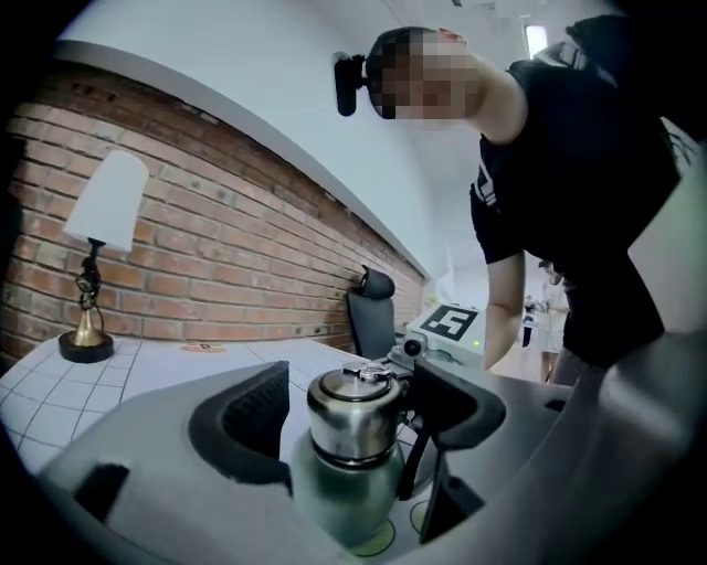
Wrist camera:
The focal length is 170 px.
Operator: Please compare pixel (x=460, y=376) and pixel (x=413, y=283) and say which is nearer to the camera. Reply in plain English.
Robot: Should be pixel (x=460, y=376).
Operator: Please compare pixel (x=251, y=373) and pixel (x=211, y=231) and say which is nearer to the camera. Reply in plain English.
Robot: Should be pixel (x=251, y=373).
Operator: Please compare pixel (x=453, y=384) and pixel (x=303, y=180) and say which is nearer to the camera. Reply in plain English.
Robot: Should be pixel (x=453, y=384).
